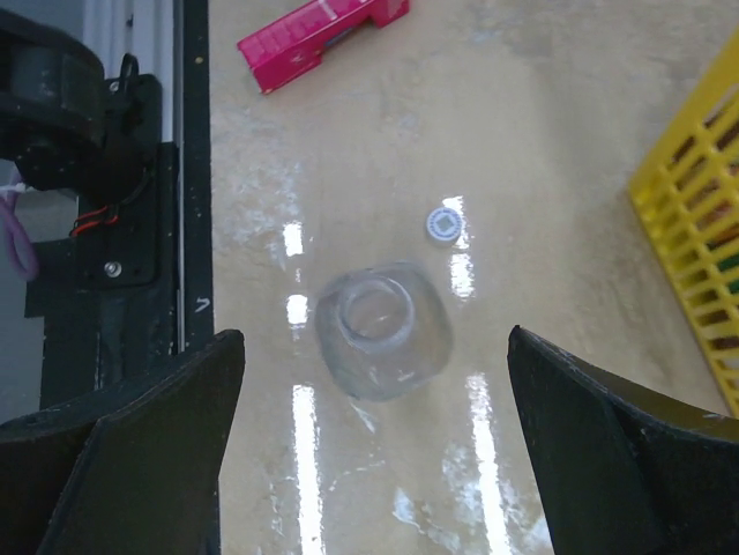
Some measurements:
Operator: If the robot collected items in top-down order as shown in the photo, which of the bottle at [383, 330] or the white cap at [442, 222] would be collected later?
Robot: The bottle
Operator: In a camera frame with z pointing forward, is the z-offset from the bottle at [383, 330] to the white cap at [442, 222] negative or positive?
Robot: Positive
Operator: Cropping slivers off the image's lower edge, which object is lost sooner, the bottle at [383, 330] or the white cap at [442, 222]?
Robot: The bottle
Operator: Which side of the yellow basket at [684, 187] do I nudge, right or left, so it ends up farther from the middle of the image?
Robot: Left
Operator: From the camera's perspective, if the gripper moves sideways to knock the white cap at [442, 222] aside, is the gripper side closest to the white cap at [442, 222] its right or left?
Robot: Right
